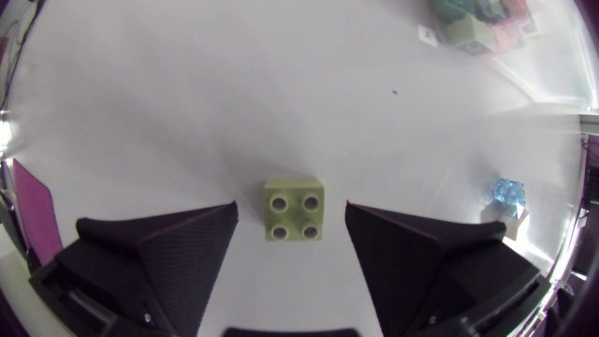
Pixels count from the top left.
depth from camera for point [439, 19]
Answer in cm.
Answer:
Approximately 11.0 centimetres.
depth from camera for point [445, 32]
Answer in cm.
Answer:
Approximately 10.7 centimetres.
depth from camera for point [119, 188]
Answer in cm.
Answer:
Approximately 12.4 centimetres.
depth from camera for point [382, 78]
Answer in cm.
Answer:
Approximately 12.2 centimetres.
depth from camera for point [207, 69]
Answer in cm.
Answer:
Approximately 12.0 centimetres.
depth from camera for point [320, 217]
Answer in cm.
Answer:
Approximately 10.6 centimetres.
